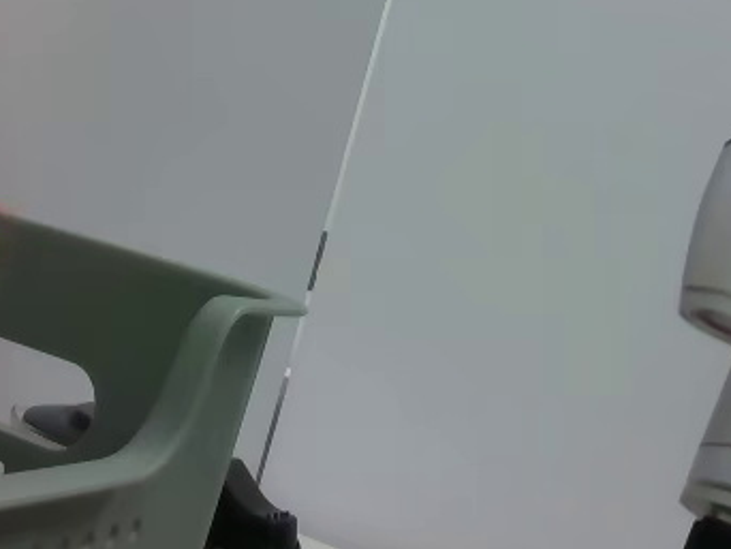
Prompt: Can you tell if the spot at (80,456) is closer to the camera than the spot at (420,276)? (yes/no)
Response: yes

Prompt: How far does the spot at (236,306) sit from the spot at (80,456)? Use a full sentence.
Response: In the real scene, the spot at (80,456) and the spot at (236,306) are separated by 0.116 meters, point to point.

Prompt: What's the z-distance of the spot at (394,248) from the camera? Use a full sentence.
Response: The image puts the spot at (394,248) at a depth of 0.906 meters.

